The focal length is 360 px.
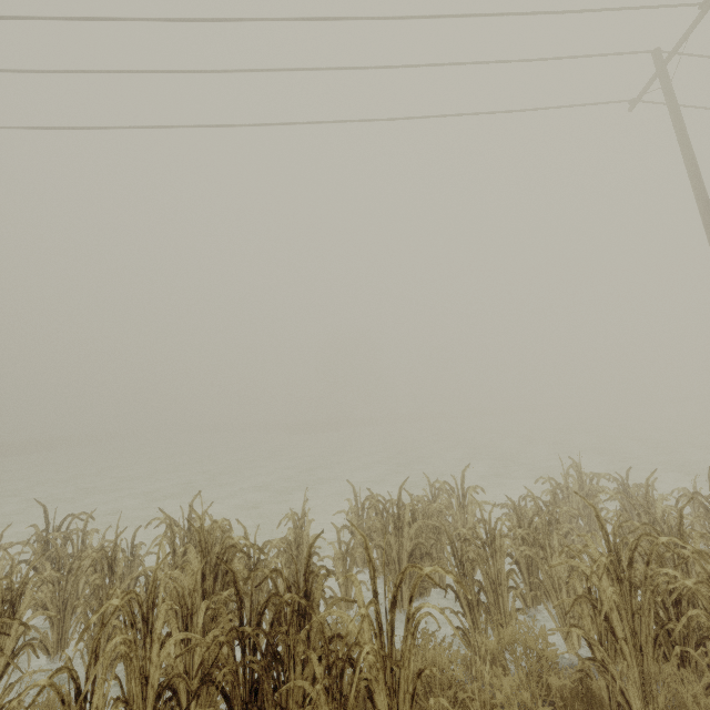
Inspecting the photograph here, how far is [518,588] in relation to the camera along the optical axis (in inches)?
208

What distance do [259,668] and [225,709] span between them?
217cm

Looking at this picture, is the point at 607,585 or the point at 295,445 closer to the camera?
the point at 607,585

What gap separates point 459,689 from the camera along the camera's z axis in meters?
3.39

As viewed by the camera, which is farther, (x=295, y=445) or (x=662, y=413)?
(x=662, y=413)

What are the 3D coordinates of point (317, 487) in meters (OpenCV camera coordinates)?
(-1.72, 6.15, 16.47)

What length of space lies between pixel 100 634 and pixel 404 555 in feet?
13.8

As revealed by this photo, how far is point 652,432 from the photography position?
96.7 feet

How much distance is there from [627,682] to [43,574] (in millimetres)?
6528

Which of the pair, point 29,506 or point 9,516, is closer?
point 9,516

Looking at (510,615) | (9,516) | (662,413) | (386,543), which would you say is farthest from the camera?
(662,413)

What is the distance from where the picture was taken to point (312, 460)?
2600 centimetres

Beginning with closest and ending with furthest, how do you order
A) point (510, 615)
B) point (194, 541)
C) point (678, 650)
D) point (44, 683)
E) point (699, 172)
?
point (44, 683), point (678, 650), point (510, 615), point (194, 541), point (699, 172)

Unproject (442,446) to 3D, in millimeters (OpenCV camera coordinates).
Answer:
(7241, 7609, 29516)

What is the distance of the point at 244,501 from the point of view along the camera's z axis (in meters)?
14.6

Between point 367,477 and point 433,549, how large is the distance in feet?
40.5

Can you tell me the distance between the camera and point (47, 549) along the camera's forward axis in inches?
243

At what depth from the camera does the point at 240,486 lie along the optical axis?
18.2 meters

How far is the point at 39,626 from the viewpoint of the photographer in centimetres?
611

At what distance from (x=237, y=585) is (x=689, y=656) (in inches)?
150
